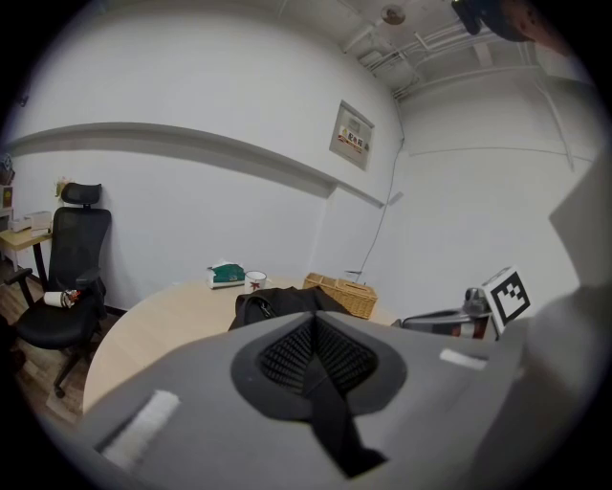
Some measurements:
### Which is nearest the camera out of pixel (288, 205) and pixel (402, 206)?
pixel (288, 205)

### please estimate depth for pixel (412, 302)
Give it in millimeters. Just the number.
1081

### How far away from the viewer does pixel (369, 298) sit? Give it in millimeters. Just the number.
515

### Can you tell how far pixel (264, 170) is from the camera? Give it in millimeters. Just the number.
964

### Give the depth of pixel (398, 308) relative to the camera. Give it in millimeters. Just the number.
1177

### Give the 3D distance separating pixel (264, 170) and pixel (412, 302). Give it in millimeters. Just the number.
1667

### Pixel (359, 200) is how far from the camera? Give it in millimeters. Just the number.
1286

